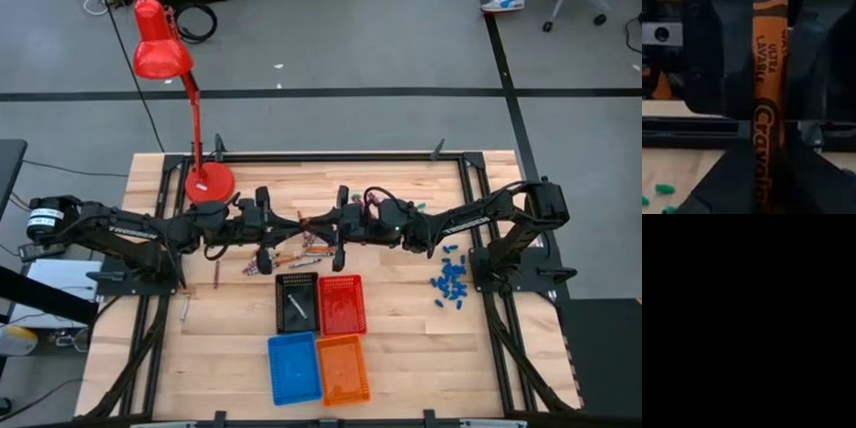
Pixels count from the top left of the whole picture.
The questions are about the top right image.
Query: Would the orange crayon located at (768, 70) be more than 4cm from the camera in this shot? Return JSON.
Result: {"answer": true}
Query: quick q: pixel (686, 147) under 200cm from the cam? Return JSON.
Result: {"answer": true}
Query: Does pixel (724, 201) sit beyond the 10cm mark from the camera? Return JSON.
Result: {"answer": false}
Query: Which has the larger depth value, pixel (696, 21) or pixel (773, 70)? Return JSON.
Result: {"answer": "pixel (696, 21)"}
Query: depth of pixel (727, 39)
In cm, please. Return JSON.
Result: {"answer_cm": 12.9}
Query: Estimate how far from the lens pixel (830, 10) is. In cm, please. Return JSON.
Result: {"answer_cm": 14.8}
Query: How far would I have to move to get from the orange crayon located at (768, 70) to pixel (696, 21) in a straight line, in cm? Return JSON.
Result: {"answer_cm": 6.8}
